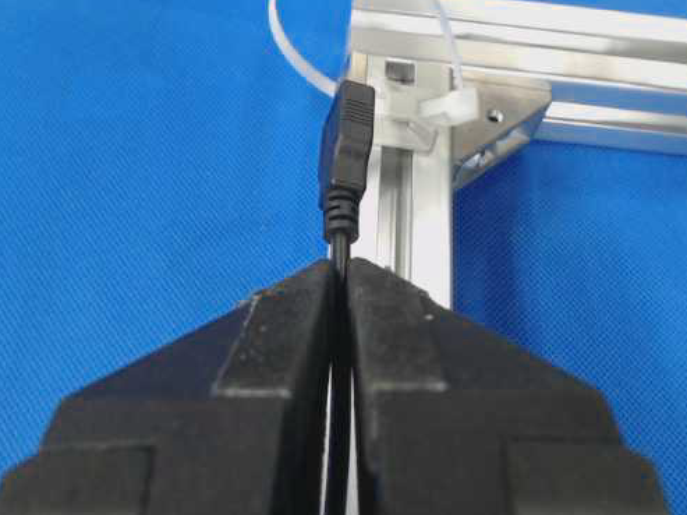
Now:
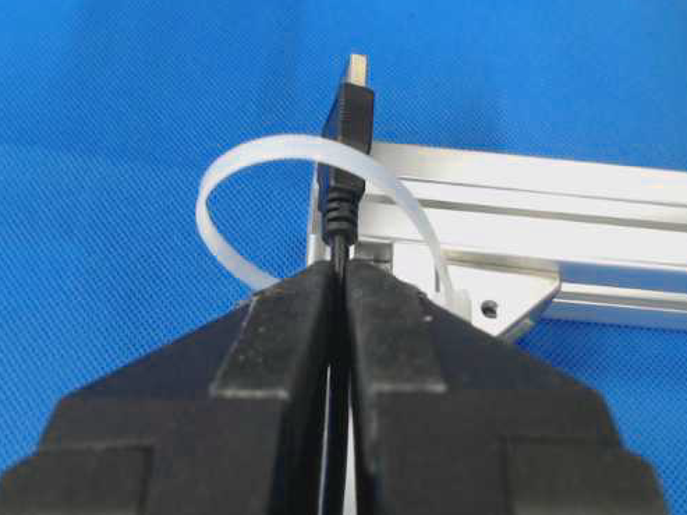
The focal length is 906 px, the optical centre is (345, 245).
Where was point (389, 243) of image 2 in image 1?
[412, 63]
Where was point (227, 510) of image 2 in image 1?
on the gripper
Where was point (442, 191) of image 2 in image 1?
[456, 25]
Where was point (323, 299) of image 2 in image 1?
on the gripper
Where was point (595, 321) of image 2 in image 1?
[581, 144]
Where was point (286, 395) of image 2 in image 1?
on the gripper
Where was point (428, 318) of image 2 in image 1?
on the gripper
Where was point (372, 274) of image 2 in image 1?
on the gripper
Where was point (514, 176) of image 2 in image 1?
[516, 15]
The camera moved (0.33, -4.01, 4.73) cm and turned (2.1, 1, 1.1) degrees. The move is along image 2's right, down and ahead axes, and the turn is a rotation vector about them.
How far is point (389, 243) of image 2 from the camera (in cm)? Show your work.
Same point in image 1: (412, 63)
Lens distortion: small
Without the rotation = (412, 63) rotated by (-2.1, -1, -1.1) degrees = (393, 96)
Parallax in y = 96 - 243 = -147 px
Pixels from centre = 96 - 245 = -149 px
Depth = (focal length · move down - pixels from centre · move ahead) / parallax = (906 · (-4.01) - (-149) · 4.73) / (-147) = (-3633.06 - (-704.77)) / (-147) = -2928.29 / (-147) = 19.9 cm
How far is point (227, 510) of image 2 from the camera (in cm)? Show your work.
Same point in image 1: it moves with the camera, so can't triangulate
Depth by eye ≈ 8.1 cm
